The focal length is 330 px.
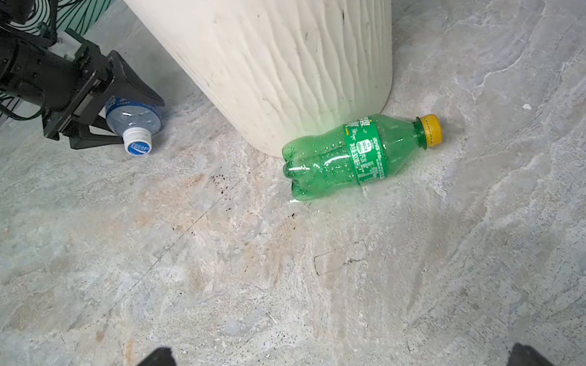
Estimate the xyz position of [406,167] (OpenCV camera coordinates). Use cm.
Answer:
(12.4, -1.6, 34.7)

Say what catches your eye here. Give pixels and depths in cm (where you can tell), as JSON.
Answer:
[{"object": "bin", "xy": [263, 37], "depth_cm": 25.1}, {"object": "clear bottle", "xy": [140, 118]}]

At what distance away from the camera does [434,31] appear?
0.424 meters

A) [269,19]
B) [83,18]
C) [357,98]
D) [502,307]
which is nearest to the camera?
[269,19]

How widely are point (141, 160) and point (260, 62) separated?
0.951 feet

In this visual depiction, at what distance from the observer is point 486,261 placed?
27.8cm

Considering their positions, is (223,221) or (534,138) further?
(223,221)

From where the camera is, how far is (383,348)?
279 millimetres

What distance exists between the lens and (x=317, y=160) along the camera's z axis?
31.9 cm

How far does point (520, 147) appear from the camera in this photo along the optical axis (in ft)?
1.027

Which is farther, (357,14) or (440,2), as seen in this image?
(440,2)

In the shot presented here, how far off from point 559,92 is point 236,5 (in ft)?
1.112

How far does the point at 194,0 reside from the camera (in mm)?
229

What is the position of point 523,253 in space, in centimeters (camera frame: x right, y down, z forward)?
(20.3, 5.8, 27.1)

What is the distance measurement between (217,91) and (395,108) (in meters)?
0.203

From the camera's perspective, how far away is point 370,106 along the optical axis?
0.364 metres

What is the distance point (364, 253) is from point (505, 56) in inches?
11.07

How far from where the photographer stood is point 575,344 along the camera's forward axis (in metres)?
0.230
